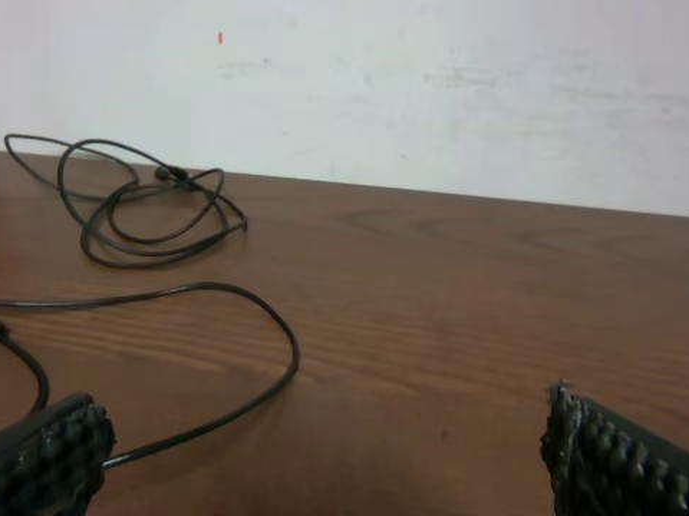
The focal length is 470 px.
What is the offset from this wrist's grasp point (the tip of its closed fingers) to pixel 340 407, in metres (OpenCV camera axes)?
(0.001, 0.064, 0.208)

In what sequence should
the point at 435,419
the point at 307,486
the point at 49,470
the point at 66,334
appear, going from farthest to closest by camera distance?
1. the point at 66,334
2. the point at 435,419
3. the point at 307,486
4. the point at 49,470

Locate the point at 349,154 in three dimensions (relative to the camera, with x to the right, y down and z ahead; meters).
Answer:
(0.006, -0.134, 0.600)

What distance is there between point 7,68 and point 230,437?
0.58 m

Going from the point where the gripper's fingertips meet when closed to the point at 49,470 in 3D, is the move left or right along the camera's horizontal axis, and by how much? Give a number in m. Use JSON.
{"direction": "left", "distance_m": 0.044}

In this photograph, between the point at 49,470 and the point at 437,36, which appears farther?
the point at 437,36

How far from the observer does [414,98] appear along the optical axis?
0.56 metres

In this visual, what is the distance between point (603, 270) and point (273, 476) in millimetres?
388

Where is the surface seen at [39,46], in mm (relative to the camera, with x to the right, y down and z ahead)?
(-373, -259, 554)

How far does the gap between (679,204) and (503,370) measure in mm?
435

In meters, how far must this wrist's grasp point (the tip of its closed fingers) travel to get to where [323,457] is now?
0.20

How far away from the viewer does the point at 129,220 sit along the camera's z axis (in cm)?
49.3

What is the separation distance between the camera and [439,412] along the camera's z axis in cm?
30.6

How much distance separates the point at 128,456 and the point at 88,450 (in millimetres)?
202

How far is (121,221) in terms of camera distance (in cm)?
48.9

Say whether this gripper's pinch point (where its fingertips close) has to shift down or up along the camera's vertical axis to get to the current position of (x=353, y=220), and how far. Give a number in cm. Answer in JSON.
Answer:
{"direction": "up", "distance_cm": 7.7}

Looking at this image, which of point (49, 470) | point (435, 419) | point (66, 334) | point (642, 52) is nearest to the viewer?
point (49, 470)

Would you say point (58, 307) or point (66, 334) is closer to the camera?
point (66, 334)

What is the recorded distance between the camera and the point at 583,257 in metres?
0.50

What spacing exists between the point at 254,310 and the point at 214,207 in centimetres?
19.8

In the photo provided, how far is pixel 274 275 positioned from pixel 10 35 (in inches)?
18.23

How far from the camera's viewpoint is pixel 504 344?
0.37 m

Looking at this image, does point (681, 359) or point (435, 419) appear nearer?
point (435, 419)

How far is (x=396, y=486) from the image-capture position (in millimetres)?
259

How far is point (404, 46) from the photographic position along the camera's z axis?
20.89 inches

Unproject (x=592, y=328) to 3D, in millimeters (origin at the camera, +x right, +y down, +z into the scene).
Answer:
(206, 59, 392)

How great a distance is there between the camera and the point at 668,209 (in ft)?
2.00
